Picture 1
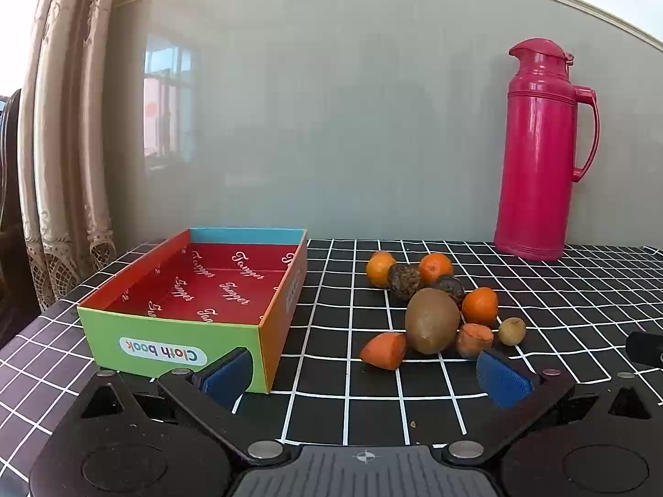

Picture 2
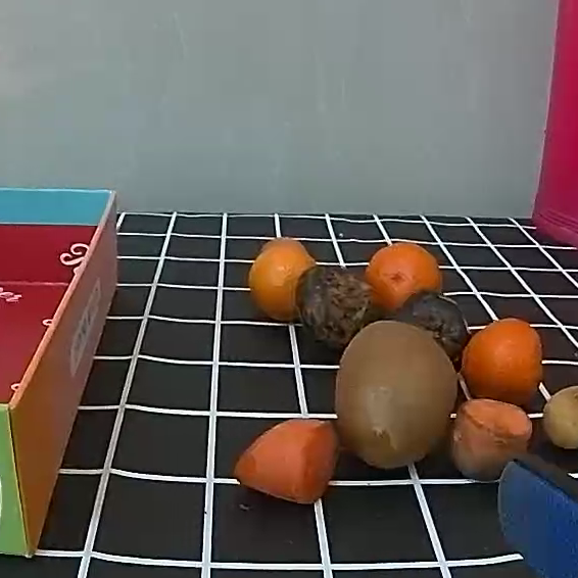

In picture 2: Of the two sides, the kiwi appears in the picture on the right.
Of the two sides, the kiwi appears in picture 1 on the right.
